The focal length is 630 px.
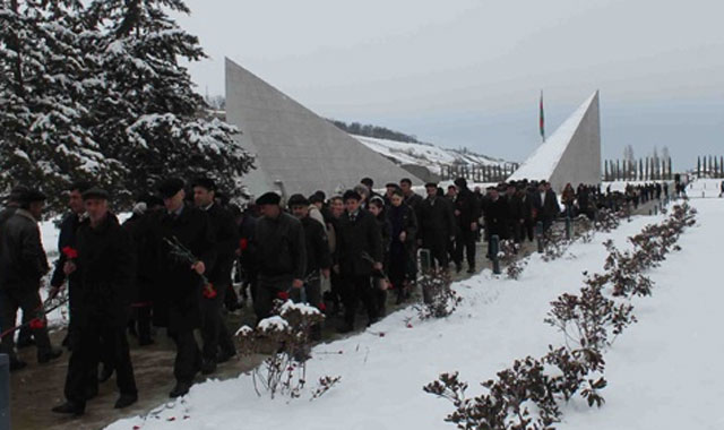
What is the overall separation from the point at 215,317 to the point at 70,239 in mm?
1883

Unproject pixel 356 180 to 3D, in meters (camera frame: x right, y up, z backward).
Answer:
(-0.18, 1.19, -21.58)

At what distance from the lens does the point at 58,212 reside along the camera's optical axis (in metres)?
11.6

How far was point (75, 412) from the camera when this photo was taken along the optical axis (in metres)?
4.71

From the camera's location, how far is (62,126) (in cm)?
1041

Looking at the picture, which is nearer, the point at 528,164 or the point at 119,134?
the point at 119,134

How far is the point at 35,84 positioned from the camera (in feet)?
35.1

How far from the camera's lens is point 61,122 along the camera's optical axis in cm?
1037

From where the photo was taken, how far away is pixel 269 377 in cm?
495

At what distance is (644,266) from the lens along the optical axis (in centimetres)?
1017

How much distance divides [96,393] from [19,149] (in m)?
6.23

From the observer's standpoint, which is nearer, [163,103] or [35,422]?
[35,422]

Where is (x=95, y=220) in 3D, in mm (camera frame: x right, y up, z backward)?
(-2026, -39, -4766)

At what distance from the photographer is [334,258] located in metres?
7.49

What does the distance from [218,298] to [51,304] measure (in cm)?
475

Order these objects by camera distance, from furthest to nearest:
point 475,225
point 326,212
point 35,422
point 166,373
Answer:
1. point 475,225
2. point 326,212
3. point 166,373
4. point 35,422

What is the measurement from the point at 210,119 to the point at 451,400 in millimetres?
10165

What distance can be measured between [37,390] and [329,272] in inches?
124

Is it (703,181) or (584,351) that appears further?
(703,181)

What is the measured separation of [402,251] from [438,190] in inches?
80.4

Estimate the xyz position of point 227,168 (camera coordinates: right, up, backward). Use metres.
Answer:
(-2.78, 0.97, -12.98)

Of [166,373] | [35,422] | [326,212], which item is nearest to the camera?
[35,422]

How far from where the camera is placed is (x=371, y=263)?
7176mm
